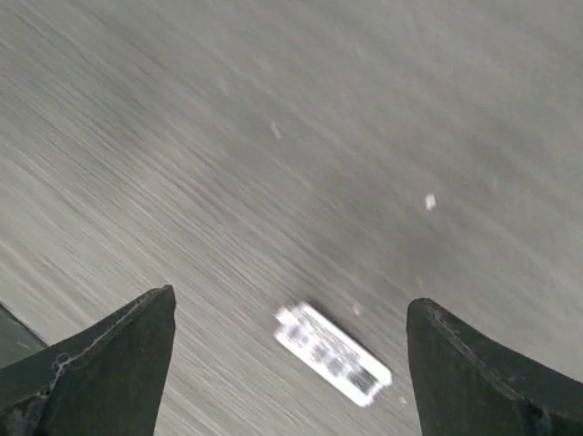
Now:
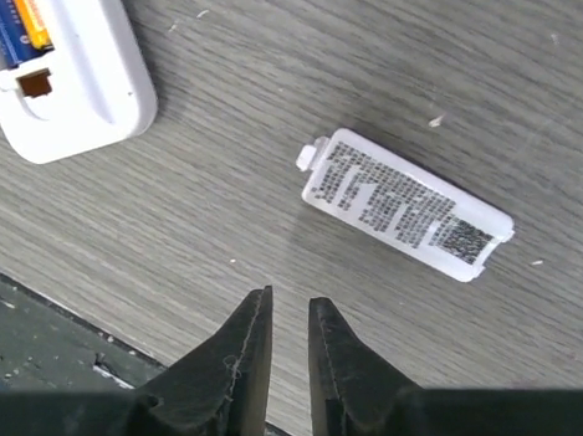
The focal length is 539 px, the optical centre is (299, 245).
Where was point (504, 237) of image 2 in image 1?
[385, 382]
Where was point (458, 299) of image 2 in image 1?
[355, 417]
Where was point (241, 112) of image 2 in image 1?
[251, 282]
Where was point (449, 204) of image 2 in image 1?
[357, 357]
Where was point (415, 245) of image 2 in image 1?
[335, 377]
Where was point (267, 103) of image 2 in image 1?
[267, 281]
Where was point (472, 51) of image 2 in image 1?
[379, 278]
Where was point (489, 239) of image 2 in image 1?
[377, 381]
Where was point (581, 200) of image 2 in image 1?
hidden
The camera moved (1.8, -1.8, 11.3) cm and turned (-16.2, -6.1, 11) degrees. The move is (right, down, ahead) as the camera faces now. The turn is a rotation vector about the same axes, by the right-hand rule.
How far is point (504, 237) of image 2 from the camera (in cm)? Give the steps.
Match in image 1: (385, 382)
Lens distortion: small
Corrected for the turn = (385, 382) rotated by (16.2, 6.1, -11) degrees = (452, 205)
Shift in x = 452 - 504 = -52 px
Pixels from centre = 452 - 299 = 153 px
Depth = (focal length * move right - pixels from centre * move ahead) / shift = (539 * 1.8 - 153 * 11.3) / (-52) = (970.2 - 1728.9) / (-52) = -758.7 / (-52) = 14.6 cm
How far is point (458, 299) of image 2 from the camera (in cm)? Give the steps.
Match in image 1: (355, 417)
Lens distortion: small
Corrected for the turn = (355, 417) rotated by (16.2, 6.1, -11) degrees = (427, 243)
Shift in y = 243 - 299 = -56 px
Pixels from centre = 243 - 245 = -2 px
Depth = (focal length * move down - pixels from centre * move ahead) / shift = (539 * (-1.8) - (-2) * 11.3) / (-56) = (-970.2 - (-22.6)) / (-56) = -947.6 / (-56) = 16.9 cm
